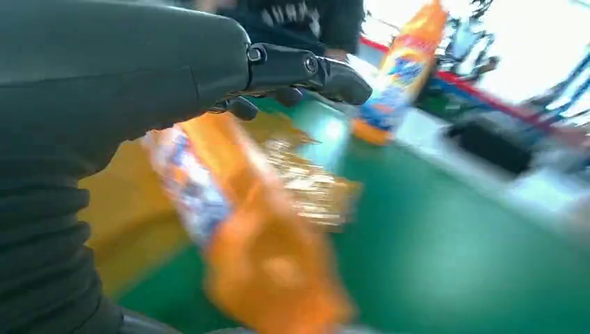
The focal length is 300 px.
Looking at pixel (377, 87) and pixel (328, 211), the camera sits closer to pixel (328, 211).
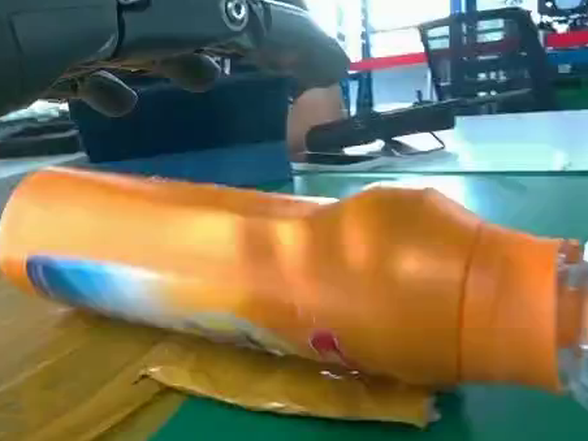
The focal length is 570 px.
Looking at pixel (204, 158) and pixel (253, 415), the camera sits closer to pixel (253, 415).
